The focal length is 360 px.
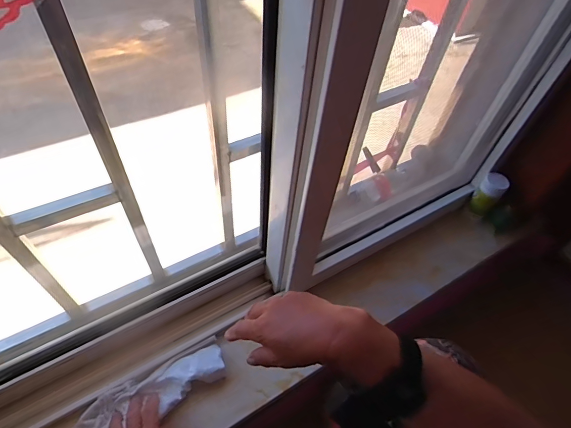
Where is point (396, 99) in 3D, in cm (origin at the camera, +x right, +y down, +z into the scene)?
(25.8, -26.8, 84.8)

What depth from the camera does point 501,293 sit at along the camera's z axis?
3.416ft

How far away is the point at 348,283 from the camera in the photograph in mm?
767

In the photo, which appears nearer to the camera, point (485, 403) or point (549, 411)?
point (485, 403)

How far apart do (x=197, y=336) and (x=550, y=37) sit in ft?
2.575

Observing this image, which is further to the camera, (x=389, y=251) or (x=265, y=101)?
(x=389, y=251)

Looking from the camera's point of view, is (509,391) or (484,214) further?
(509,391)

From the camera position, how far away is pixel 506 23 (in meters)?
0.660

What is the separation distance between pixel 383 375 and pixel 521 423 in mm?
128

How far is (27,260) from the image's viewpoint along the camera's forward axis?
529 millimetres

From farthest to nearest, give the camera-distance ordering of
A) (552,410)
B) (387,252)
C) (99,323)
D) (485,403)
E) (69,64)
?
(552,410), (387,252), (99,323), (69,64), (485,403)

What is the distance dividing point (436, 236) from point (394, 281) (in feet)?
0.592

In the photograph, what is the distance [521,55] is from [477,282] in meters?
0.655

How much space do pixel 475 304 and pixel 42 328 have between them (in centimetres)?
112.3

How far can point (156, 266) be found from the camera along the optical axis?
2.313 feet

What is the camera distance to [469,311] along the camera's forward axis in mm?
1131

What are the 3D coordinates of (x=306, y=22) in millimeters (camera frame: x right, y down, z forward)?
(18, -165, 313)

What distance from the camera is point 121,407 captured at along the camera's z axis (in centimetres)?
57.2

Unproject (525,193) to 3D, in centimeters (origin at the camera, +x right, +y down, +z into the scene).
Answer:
(59.2, -5.0, 89.8)

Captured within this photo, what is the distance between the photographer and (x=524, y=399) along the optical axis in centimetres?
107.0

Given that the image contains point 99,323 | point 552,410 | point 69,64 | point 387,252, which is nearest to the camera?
point 69,64

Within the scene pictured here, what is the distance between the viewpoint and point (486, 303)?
1.088m

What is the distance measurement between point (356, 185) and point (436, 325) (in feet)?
1.958
